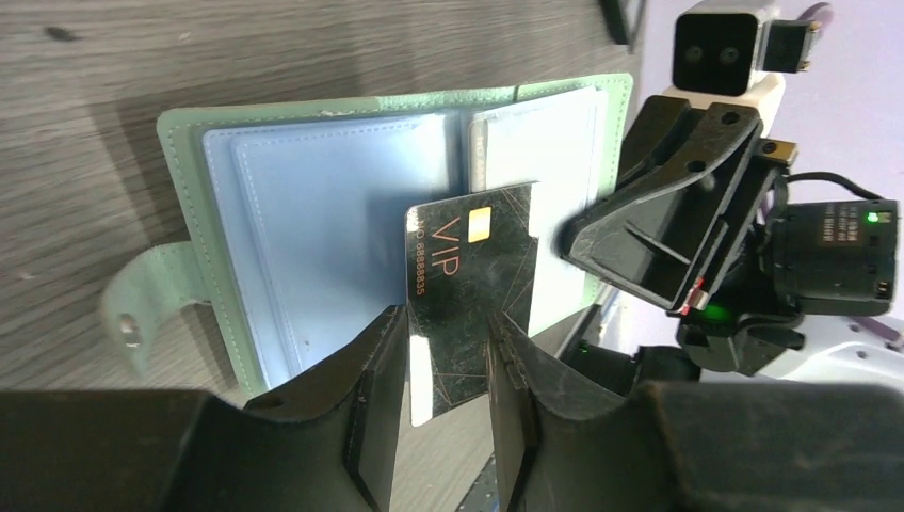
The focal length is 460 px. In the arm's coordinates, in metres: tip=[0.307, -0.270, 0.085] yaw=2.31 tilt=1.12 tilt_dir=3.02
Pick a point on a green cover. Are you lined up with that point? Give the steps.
Green cover: pixel (142, 299)
Spot straight below the gripper: (442, 313)
Error right in the picture ~ -0.058 m
Error up in the picture ~ 0.009 m
Picture right, in the arm's axes = (cos(yaw), sin(yaw)) = (cos(2.31), sin(2.31)) = (-0.674, 0.739)
Picture up, in the arm's axes = (-sin(yaw), cos(yaw)) = (-0.739, -0.674)
Move = error right * picture right + error up * picture up = -0.058 * (-0.674, 0.739) + 0.009 * (-0.739, -0.674) = (0.032, -0.049) m
New position = tip + move = (0.307, -0.270) + (0.032, -0.049) = (0.339, -0.319) m
Length of the move = sqrt(0.032**2 + (-0.049)**2) = 0.059 m
Lined up (within 0.02 m)? 0.059 >= 0.02, so no
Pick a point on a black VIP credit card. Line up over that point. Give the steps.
Black VIP credit card: pixel (469, 242)
Spot straight below the gripper: (442, 313)
Error right in the picture ~ 0.006 m
Error up in the picture ~ 0.023 m
Picture right, in the arm's axes = (cos(yaw), sin(yaw)) = (cos(2.31), sin(2.31)) = (-0.674, 0.739)
Picture up, in the arm's axes = (-sin(yaw), cos(yaw)) = (-0.739, -0.674)
Move = error right * picture right + error up * picture up = 0.006 * (-0.674, 0.739) + 0.023 * (-0.739, -0.674) = (-0.021, -0.011) m
New position = tip + move = (0.307, -0.270) + (-0.021, -0.011) = (0.286, -0.281) m
Length of the move = sqrt((-0.021)**2 + (-0.011)**2) = 0.024 m
Lined up before the move (within 0.02 m)? 0.024 >= 0.02, so no
